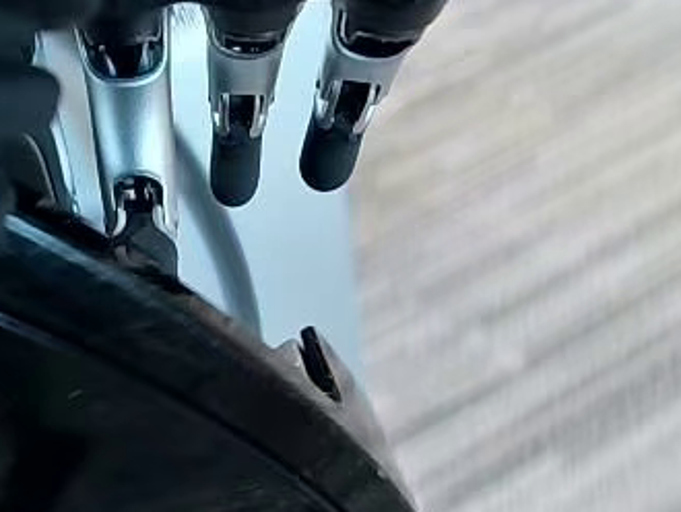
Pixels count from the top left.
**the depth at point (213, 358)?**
8.9 cm.

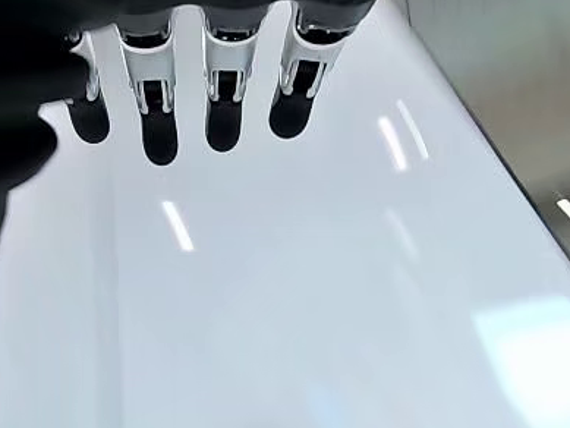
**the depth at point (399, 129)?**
73.6 cm.

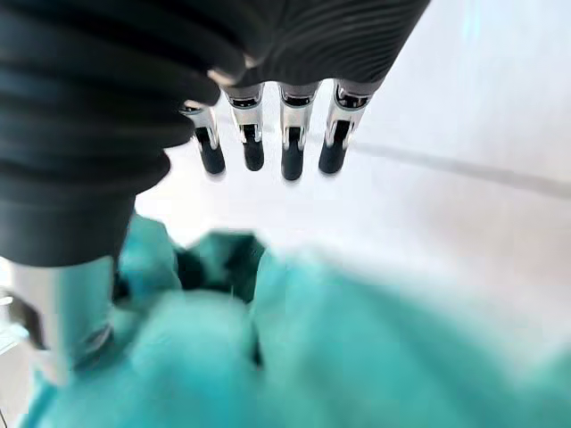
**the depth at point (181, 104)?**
5.9 cm.

